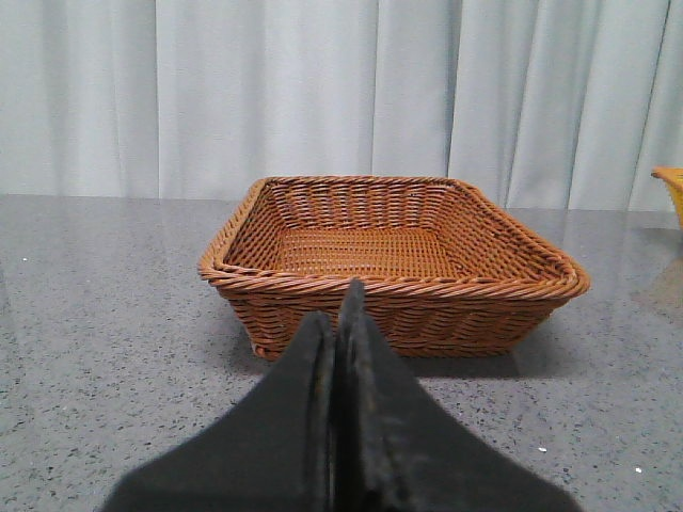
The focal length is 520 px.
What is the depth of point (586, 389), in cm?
32.0
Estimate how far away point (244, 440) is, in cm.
6.7
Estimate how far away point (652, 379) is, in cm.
33.4
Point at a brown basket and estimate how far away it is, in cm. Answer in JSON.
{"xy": [390, 280], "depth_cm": 30.2}
